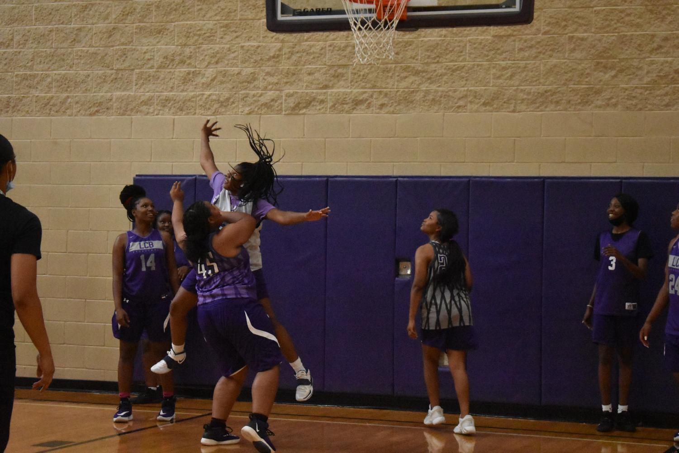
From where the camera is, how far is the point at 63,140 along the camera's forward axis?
15.6 metres

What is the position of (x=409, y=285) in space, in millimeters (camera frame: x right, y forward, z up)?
(620, 13602, -529)

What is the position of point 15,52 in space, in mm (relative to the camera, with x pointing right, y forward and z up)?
(-3339, 15758, 1798)

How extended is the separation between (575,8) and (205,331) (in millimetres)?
5280

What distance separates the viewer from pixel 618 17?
44.0 ft

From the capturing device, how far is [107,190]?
15297 millimetres

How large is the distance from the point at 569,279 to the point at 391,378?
1.86 m

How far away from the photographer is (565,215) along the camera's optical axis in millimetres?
13102

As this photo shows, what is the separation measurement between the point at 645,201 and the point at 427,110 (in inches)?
93.2

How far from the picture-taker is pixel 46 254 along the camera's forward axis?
50.7 feet

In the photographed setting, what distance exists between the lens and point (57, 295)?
15.4 meters

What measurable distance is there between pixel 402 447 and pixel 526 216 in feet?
10.7

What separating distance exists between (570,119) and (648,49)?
900 millimetres

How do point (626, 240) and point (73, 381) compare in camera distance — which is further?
point (73, 381)

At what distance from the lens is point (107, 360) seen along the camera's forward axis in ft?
49.6

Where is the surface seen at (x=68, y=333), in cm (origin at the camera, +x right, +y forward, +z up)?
(-272, 1530, -107)

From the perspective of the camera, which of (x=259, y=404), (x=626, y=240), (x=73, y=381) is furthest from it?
(x=73, y=381)

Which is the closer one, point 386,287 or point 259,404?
point 259,404

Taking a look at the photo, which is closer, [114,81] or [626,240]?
[626,240]

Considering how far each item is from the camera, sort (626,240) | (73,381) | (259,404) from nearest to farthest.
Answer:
(259,404) → (626,240) → (73,381)

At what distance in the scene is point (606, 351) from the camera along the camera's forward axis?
1233cm

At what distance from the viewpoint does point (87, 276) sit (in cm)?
1526

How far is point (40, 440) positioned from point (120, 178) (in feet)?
16.3
